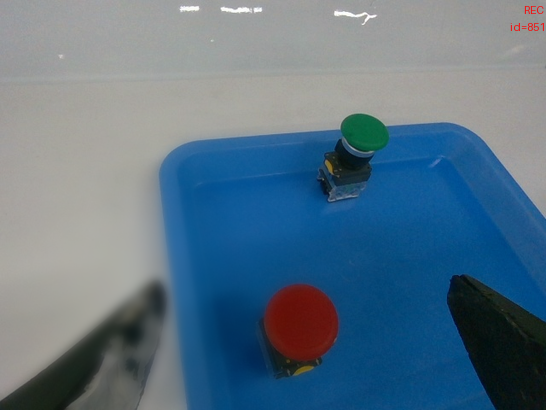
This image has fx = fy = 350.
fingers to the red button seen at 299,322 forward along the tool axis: 0.05 m
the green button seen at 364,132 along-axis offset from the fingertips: 0.19 m
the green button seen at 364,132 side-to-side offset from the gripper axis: right 0.06 m
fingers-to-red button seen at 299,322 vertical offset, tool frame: down 0.07 m
